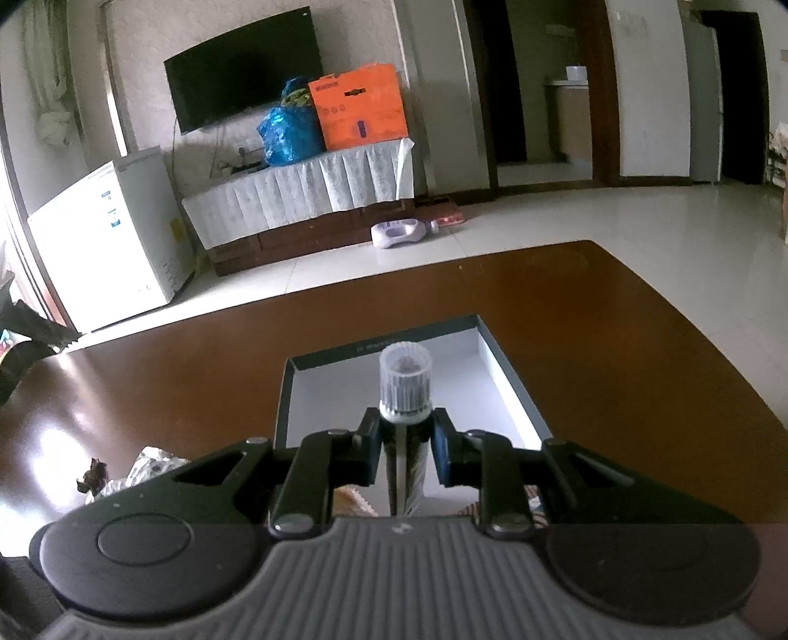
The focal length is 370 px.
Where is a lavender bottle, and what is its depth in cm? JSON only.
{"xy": [399, 234], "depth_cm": 181.8}
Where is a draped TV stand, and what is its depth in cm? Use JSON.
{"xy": [296, 197], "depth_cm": 178.7}
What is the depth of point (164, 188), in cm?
184.0
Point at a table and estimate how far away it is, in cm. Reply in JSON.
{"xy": [615, 315], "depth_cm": 36.0}
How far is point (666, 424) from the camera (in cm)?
23.5
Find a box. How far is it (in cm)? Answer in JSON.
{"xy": [511, 395], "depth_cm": 26.9}
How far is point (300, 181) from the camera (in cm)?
174.3
